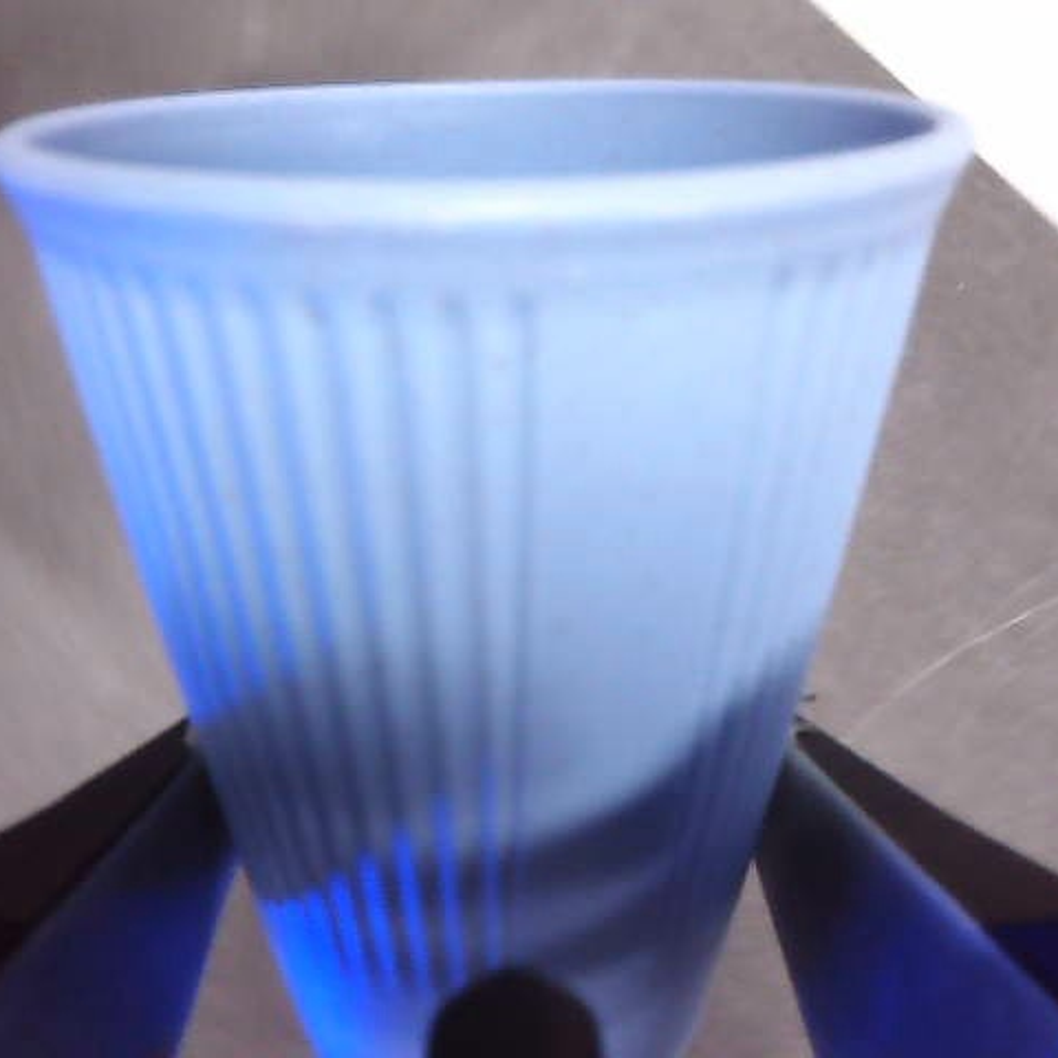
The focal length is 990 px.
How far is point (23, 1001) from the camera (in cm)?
7.5
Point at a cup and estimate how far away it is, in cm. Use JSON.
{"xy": [483, 386], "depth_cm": 5.8}
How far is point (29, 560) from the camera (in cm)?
27.5
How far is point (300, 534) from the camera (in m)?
0.066
